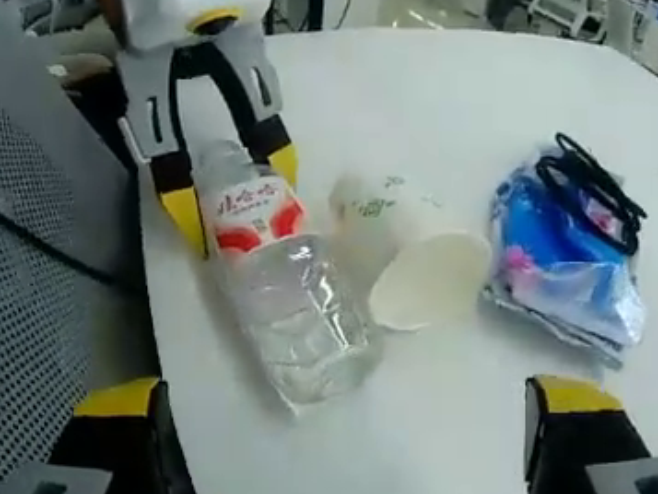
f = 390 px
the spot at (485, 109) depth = 40.0 centimeters
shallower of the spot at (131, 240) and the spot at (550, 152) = the spot at (131, 240)
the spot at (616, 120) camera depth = 43.6 centimeters
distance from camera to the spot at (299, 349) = 17.0 centimeters
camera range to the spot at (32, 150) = 17.3 centimeters
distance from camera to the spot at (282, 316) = 17.4 centimeters
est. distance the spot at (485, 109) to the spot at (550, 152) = 11.6 centimeters
